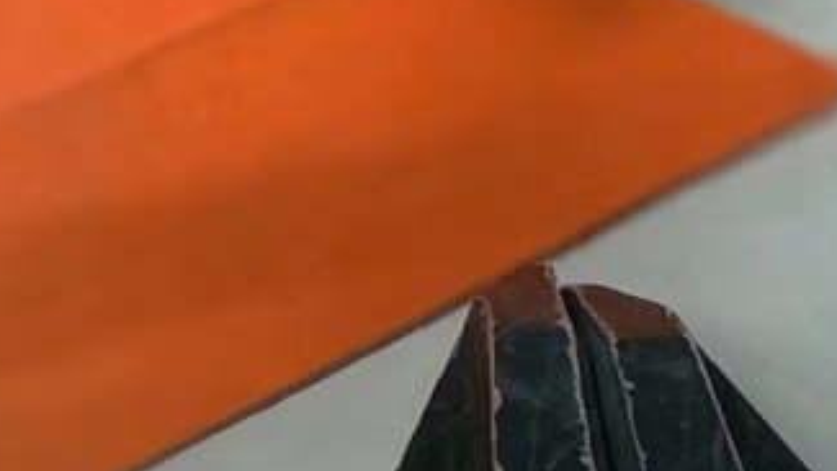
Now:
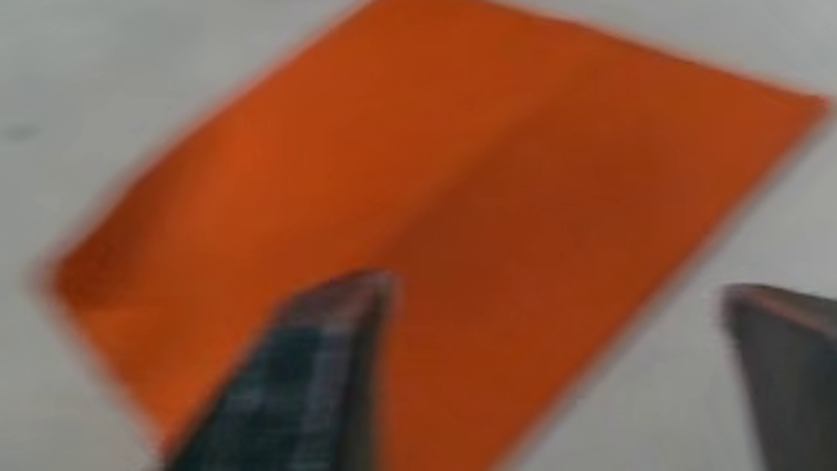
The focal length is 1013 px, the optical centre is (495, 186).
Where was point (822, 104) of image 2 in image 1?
moved
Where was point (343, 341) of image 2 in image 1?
on the gripper
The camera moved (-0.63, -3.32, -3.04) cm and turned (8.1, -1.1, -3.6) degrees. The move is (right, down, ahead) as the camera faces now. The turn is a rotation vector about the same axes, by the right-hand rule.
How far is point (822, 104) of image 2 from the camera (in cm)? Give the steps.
Same point in image 1: it moved, so can't triangulate
Estimated depth ≈ 18.8 cm
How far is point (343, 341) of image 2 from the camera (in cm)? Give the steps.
Same point in image 1: it moves with the camera, so can't triangulate
Estimated depth ≈ 7.7 cm
